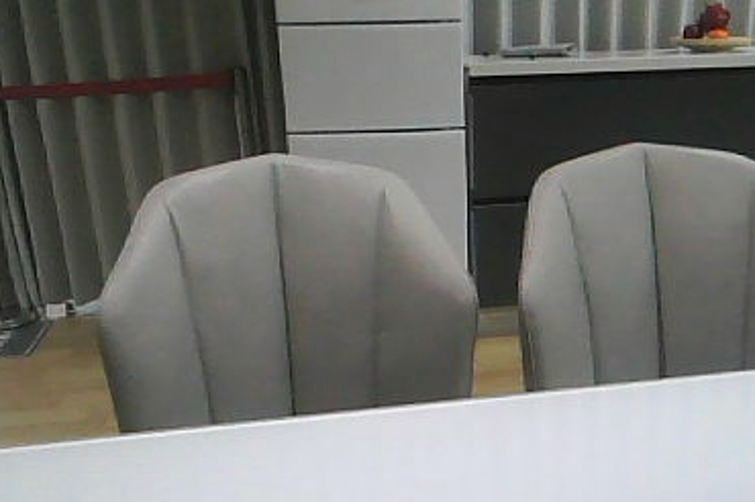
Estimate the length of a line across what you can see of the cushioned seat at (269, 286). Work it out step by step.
Physical span ≈ 42.2 cm
Edges: (100, 304), (462, 266)
Span in the image = √((462 - 100)² + (304 - 266)²) = 364 px
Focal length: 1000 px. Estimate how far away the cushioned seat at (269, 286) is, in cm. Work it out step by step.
Depth = focal length · physical span / span in the image = 1000 · 42.2 / 364 = 115.9 cm
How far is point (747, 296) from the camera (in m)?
1.369
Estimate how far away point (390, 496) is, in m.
0.772
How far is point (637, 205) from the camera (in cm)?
135.9
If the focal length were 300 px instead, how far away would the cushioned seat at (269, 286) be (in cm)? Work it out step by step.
Depth = focal length · physical span / span in the image = 300 · 42.2 / 364 = 34.8 cm
